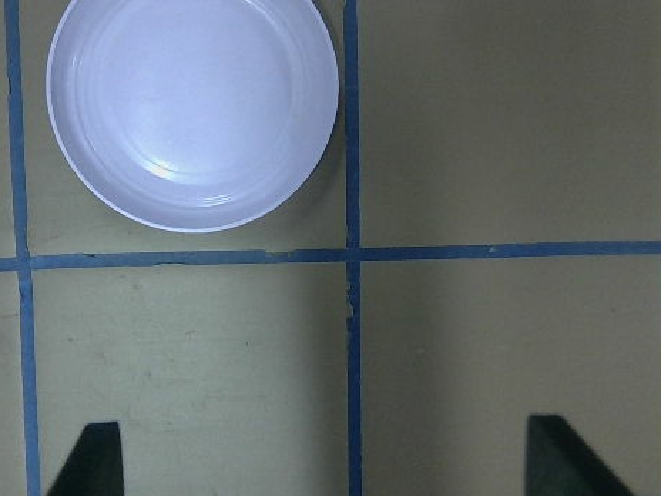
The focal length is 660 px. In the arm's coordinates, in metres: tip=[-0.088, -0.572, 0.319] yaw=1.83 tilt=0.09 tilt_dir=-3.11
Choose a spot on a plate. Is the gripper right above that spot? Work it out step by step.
Plate: pixel (194, 66)
Spot straight below the gripper: (280, 264)
Offset right in the image ≈ -0.060 m
Offset up in the image ≈ 0.145 m
Image right, in the arm's axes = (cos(yaw), sin(yaw)) = (cos(1.83), sin(1.83)) = (-0.256, 0.967)
Image up, in the arm's axes = (-sin(yaw), cos(yaw)) = (-0.967, -0.256)
Move = offset right × image right + offset up × image up = -0.060 × (-0.256, 0.967) + 0.145 × (-0.967, -0.256) = (-0.125, -0.095) m
Target = tip + move = (-0.088, -0.572) + (-0.125, -0.095) = (-0.213, -0.667) m
Distance to move = √((-0.125)² + (-0.095)²) = 0.157 m
Lined up (within 0.02 m)? 0.157 ≥ 0.02, so no
